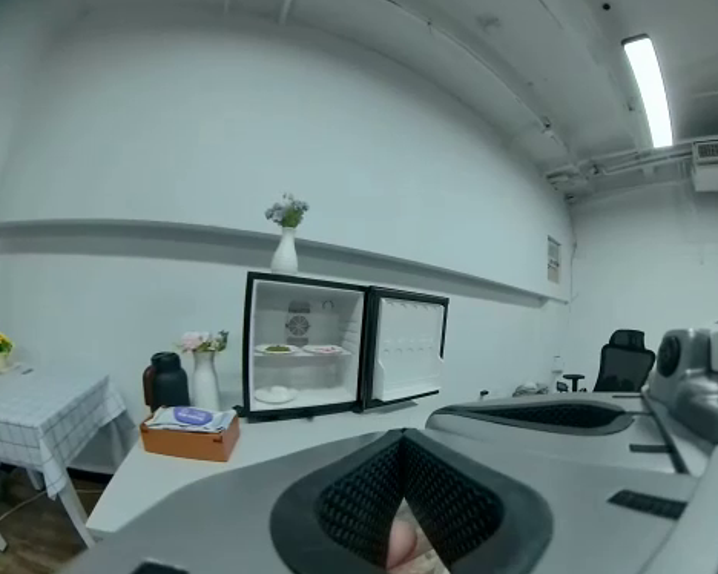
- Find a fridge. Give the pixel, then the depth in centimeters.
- (307, 339), 98 cm
